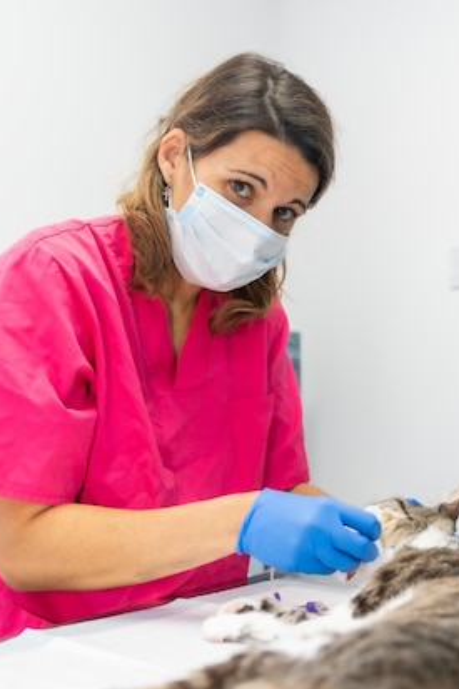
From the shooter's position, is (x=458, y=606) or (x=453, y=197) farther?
(x=453, y=197)

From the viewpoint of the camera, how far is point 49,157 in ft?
8.05

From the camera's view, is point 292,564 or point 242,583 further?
point 242,583

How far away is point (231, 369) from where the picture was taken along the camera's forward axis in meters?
1.56

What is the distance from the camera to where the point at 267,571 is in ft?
5.25

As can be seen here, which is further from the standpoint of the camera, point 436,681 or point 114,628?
point 114,628

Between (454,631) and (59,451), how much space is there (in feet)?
2.05

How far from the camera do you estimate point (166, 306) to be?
1.45 meters

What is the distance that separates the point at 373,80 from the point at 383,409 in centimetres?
113

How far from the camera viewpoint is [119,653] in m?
0.99

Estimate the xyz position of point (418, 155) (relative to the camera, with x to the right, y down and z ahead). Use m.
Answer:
(0.63, -0.62, 2.85)

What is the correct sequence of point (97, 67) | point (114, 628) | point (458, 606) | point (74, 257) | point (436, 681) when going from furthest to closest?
point (97, 67)
point (74, 257)
point (114, 628)
point (458, 606)
point (436, 681)

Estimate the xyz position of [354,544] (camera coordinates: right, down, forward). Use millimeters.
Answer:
(169, 271, 1156)

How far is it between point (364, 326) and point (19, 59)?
1.38 metres

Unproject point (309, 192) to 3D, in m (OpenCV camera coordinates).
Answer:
(0.13, -0.25, 1.44)

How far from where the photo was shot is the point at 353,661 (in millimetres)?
646

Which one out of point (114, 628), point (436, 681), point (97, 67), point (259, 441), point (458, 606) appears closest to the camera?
point (436, 681)

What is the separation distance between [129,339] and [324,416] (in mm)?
1785

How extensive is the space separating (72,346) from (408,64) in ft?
6.80

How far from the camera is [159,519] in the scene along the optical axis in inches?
45.5

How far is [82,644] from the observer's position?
102 cm

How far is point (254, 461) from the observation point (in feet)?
5.20

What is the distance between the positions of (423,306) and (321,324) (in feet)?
1.36
